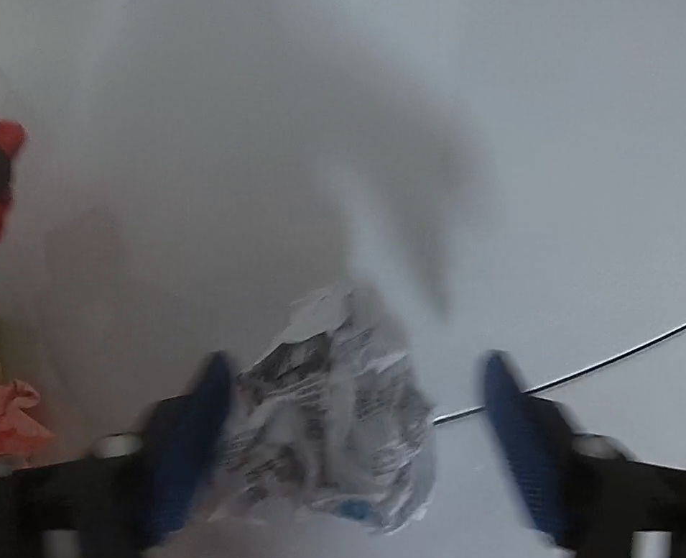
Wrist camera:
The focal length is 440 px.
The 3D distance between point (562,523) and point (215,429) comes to 75 mm.
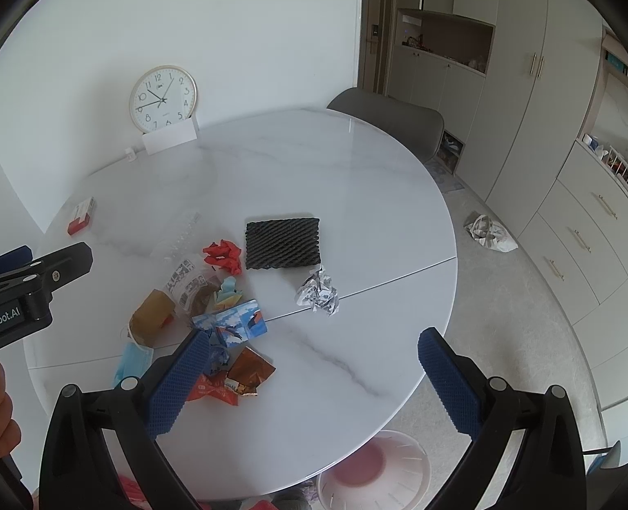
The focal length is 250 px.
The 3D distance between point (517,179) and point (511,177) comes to 49 mm.
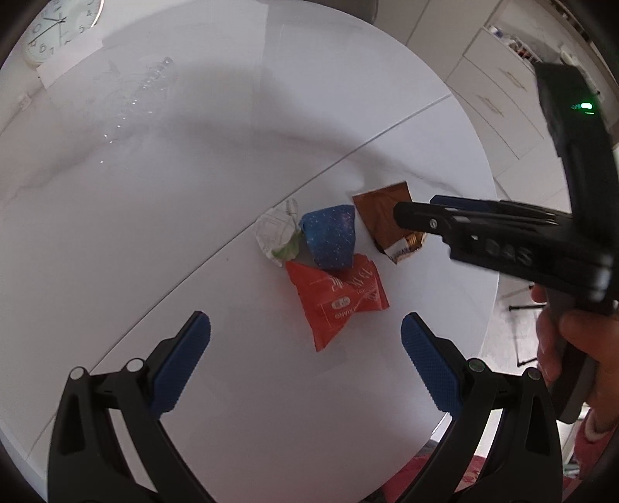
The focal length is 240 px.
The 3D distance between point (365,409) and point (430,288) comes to 115 mm.
